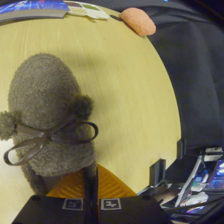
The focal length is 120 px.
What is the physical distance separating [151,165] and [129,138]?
0.390 feet

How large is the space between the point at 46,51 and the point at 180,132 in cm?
48.5

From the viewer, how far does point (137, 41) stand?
1.164 feet

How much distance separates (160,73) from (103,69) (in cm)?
24.4

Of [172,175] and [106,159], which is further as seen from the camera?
[172,175]

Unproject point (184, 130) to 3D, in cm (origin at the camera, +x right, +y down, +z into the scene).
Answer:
(63.1, 16.0, 87.2)

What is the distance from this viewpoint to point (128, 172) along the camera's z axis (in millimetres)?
213

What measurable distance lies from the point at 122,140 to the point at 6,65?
0.253 m

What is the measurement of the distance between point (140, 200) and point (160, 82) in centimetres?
36.7

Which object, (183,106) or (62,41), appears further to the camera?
(183,106)

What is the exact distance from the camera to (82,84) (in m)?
0.189

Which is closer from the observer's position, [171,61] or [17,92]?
[17,92]

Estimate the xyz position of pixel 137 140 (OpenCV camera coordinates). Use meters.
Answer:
(0.055, 0.066, 0.238)

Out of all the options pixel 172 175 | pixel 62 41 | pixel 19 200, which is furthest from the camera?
pixel 172 175

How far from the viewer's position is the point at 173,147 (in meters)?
0.344

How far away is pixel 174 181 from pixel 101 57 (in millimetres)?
1165

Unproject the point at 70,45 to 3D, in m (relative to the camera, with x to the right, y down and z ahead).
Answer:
(-0.074, -0.158, 0.194)

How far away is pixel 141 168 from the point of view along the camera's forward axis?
23.8cm

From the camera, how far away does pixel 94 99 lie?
19.5 centimetres

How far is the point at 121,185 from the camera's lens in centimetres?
8.8

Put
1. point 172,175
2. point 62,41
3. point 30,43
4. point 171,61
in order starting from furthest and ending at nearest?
point 172,175, point 171,61, point 62,41, point 30,43

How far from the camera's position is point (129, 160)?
0.718 feet

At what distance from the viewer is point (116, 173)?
0.637 ft
